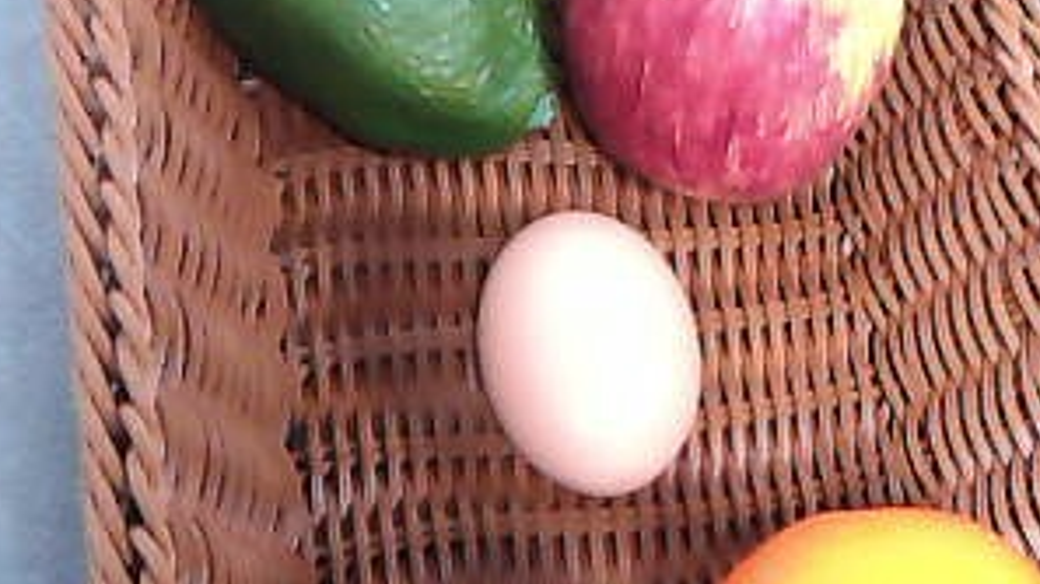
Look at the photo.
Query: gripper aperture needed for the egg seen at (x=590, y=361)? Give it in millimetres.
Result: ~43mm.
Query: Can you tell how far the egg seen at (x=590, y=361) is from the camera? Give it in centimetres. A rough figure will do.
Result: ~30cm.
